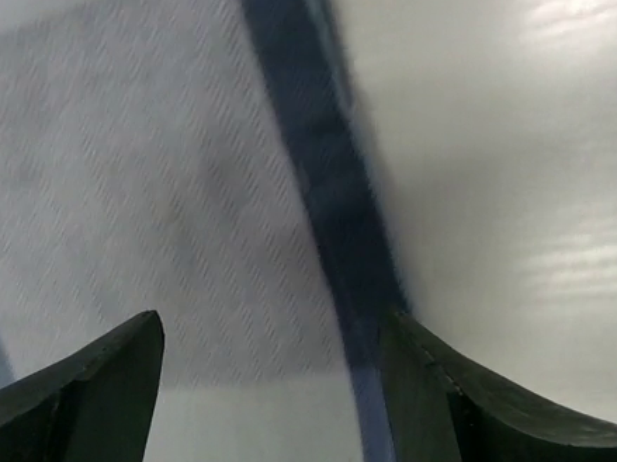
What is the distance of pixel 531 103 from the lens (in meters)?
0.157

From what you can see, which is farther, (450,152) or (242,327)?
(242,327)

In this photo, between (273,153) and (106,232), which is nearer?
(273,153)

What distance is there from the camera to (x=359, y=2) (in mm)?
159

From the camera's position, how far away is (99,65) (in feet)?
0.598

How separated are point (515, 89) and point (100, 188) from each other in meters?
0.139

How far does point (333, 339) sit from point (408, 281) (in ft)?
0.110

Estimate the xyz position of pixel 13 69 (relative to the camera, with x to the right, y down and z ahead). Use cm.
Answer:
(-10.3, -5.6, 19.0)

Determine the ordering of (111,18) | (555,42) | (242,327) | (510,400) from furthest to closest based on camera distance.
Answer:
1. (242,327)
2. (111,18)
3. (555,42)
4. (510,400)

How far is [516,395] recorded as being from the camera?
3.48 inches

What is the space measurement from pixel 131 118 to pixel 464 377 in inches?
5.47

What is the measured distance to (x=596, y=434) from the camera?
0.067 metres

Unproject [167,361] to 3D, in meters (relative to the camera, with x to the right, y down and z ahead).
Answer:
(-0.054, 0.050, 0.211)

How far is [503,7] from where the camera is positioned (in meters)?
0.152

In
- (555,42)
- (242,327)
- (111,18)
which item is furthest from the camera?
(242,327)

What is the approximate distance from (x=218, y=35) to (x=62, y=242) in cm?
9.9

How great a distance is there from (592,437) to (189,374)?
168 millimetres

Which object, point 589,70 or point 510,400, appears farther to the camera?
point 589,70

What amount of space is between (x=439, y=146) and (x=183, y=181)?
0.084 m

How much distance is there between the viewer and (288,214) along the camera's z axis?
7.17 inches

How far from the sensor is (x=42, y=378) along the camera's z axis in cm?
9.5

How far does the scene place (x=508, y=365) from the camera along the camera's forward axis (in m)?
0.181

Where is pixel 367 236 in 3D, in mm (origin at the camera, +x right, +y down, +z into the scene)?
(19, 2, 178)
